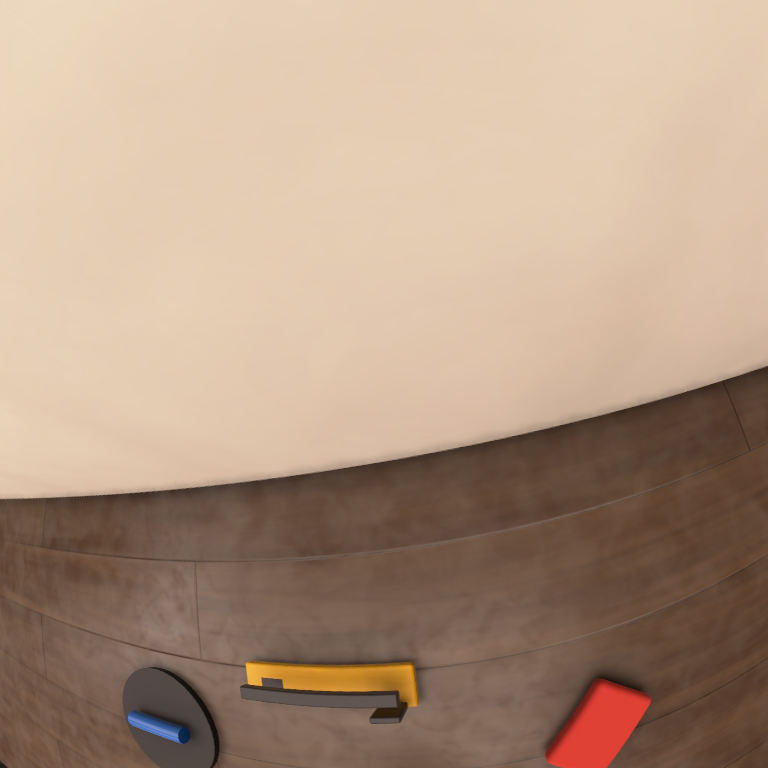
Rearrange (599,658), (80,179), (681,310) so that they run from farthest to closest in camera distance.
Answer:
(599,658) > (681,310) > (80,179)

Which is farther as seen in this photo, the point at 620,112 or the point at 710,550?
the point at 710,550

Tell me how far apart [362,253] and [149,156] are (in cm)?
10.0

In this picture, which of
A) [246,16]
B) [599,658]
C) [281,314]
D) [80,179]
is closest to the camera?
[246,16]

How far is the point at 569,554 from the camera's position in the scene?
1.137ft

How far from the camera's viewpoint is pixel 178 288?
163 millimetres

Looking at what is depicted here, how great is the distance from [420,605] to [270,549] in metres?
0.192

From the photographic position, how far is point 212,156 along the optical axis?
10.9 centimetres

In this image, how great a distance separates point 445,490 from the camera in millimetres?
411

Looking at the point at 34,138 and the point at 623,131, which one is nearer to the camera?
the point at 34,138

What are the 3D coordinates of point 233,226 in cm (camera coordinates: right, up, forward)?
(-6.2, 6.5, 13.9)

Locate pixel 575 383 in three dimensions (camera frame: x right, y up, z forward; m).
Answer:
(0.173, 0.000, 0.313)

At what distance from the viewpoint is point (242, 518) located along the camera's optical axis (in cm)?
44.5

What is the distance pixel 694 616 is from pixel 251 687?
493 millimetres

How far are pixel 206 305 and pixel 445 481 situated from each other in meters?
0.325

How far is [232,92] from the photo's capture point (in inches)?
3.54

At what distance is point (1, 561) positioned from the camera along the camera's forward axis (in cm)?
49.6

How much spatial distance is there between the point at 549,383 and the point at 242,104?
29.7 centimetres

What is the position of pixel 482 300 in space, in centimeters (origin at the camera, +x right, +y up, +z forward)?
(5.4, 4.6, 20.1)

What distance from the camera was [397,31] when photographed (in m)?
0.079

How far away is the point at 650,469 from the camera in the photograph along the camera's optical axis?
14.23 inches

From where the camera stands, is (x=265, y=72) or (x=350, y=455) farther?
(x=350, y=455)

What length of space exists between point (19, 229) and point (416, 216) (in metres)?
0.184
